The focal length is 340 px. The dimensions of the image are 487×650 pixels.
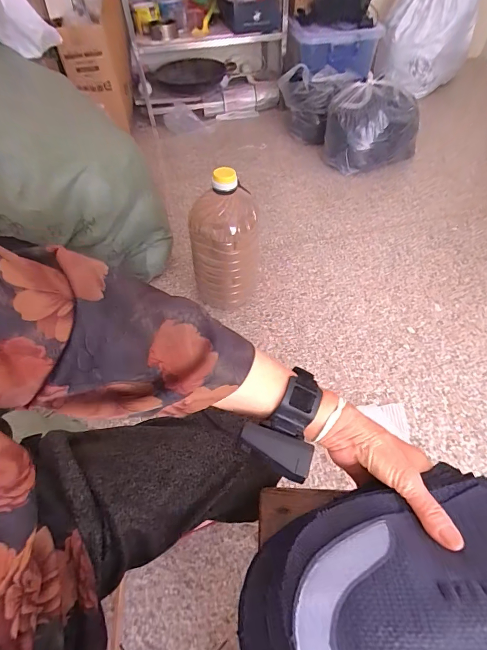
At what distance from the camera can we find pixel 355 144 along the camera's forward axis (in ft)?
4.181

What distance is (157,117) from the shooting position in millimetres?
1602

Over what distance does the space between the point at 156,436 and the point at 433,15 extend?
2.071 metres

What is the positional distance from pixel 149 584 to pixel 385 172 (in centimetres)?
151.3

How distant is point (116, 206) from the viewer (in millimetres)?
879

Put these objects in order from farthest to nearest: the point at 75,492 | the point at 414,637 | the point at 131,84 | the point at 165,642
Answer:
the point at 131,84 > the point at 165,642 > the point at 75,492 > the point at 414,637

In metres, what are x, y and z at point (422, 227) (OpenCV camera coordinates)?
(0.634, -0.347, 1.212)

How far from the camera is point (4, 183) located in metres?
0.737

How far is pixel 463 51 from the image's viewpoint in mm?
1604

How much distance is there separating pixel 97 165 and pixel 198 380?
28.27 inches

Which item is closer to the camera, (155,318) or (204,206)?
(155,318)

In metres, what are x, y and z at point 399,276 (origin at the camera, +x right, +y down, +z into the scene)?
(0.500, -0.156, 1.095)

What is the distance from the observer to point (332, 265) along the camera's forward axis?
1120 mm

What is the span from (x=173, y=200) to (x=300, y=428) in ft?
3.915

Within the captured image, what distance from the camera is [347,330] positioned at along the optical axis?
993 mm

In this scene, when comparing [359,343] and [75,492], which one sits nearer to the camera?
[75,492]

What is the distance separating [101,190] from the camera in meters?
0.816

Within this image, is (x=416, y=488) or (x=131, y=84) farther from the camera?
(x=131, y=84)

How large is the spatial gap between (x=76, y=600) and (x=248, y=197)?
31.40 inches

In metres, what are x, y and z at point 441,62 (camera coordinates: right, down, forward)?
(0.920, -1.218, 1.589)

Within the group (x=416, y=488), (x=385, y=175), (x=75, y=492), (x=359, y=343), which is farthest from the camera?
(x=385, y=175)

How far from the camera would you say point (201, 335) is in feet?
0.993

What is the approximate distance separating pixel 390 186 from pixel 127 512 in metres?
1.385
